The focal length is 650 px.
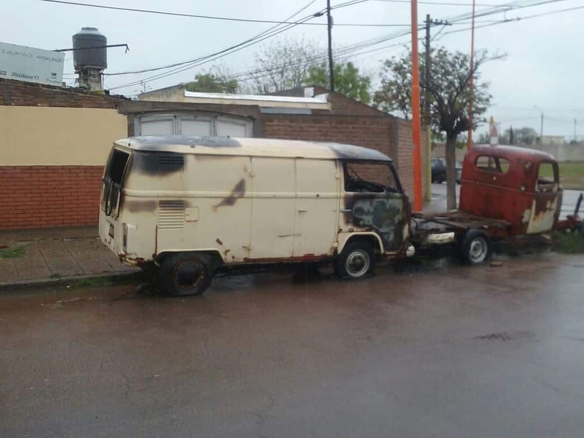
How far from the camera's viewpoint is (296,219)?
360 inches

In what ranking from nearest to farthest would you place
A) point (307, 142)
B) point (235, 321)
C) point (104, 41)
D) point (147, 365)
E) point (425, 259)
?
point (147, 365) → point (235, 321) → point (307, 142) → point (425, 259) → point (104, 41)

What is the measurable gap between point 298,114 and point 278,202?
22.1ft

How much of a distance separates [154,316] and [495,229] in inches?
265

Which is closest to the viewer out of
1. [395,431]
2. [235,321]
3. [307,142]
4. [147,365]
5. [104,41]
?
[395,431]

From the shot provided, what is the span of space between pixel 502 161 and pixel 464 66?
18.7 ft

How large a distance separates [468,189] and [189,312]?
282 inches

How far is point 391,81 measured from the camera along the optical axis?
1837 cm

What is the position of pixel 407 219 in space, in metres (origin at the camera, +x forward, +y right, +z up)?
(10.15, 1.82, 0.00)

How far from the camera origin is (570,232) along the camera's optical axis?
1313 cm

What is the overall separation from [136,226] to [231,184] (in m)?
1.36

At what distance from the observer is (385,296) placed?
8831 millimetres

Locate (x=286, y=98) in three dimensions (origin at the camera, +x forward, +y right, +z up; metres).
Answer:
(18.30, -0.15, 3.40)

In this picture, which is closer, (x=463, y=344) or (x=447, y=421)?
(x=447, y=421)

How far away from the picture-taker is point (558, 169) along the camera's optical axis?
12.5 meters

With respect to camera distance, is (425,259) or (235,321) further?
(425,259)

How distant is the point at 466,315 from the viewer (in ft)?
25.5

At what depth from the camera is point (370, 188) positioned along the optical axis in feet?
33.7

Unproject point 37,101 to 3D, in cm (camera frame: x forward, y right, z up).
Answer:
(1285, -494, 229)

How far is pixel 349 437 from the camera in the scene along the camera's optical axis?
4.39m

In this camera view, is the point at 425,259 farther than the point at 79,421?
Yes

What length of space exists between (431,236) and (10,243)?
23.8 ft

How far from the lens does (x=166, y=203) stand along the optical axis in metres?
8.25
